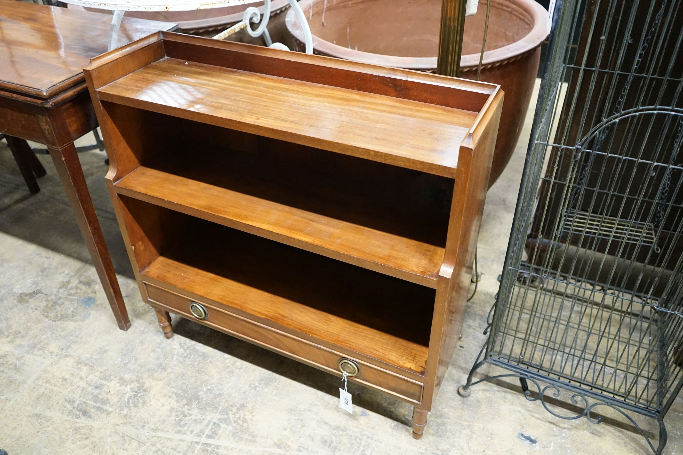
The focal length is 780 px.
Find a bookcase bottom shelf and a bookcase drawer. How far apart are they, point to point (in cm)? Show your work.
Bookcase bottom shelf: pixel (301, 292), depth ≈ 182.4 cm
Bookcase drawer: pixel (282, 342), depth ≈ 177.6 cm
Gap across the image ≈ 11.8 cm
Depth gap = 182.4 - 177.6 = 4.8 cm
Distance = √(gap across the image² + depth gap²) = √(11.8² + 4.8²) = 12.7 cm
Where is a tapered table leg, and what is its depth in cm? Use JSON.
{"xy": [89, 226], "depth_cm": 184.3}
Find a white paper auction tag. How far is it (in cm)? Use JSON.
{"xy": [345, 397], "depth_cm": 175.7}
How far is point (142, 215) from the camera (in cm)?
184.3
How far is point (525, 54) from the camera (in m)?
2.030
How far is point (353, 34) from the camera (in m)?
2.447
